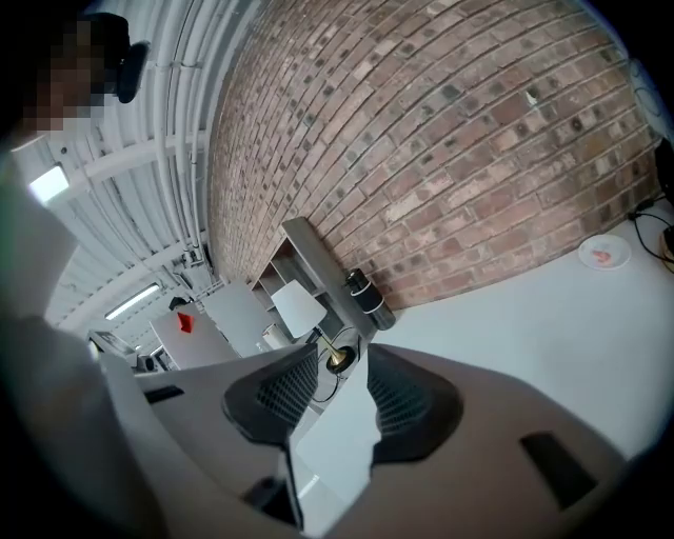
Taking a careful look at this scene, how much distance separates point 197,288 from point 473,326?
5.00 m

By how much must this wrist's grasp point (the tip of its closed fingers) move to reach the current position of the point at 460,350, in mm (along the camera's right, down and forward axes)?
(285, 143, 190)

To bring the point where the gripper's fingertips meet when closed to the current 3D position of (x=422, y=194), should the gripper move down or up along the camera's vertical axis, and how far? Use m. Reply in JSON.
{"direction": "up", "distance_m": 0.255}

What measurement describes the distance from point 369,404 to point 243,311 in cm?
155.4

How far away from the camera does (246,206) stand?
969 mm

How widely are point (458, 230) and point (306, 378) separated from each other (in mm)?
490

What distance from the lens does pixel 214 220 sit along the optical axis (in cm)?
158.2

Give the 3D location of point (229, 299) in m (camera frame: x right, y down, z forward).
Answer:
(-1.130, 0.336, 1.397)

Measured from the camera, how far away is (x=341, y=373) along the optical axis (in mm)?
520

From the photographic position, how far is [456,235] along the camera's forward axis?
394mm

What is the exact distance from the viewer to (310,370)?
0.10 meters

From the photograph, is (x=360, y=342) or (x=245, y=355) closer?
(x=360, y=342)

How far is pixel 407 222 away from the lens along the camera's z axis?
464mm

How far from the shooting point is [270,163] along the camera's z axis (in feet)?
2.19

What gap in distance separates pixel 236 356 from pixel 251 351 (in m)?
0.15

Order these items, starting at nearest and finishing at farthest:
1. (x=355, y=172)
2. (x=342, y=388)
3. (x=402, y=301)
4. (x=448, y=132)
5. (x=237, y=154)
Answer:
(x=448, y=132), (x=342, y=388), (x=355, y=172), (x=402, y=301), (x=237, y=154)

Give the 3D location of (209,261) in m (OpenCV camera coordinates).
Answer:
(-2.817, -0.097, 2.829)

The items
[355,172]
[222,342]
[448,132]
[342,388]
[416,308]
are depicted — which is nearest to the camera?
[448,132]

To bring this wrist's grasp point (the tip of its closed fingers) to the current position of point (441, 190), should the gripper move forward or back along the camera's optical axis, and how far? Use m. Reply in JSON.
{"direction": "forward", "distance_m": 0.258}

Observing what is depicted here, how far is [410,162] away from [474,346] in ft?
1.61

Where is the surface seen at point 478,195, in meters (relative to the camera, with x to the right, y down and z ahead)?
(0.351, -0.182, 0.314)

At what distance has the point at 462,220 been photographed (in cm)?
36.7

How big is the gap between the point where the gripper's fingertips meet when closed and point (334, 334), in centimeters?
80.5

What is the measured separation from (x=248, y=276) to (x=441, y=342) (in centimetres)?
182.7

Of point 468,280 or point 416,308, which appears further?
point 416,308

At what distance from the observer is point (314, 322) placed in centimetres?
51.4

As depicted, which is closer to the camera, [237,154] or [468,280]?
[468,280]
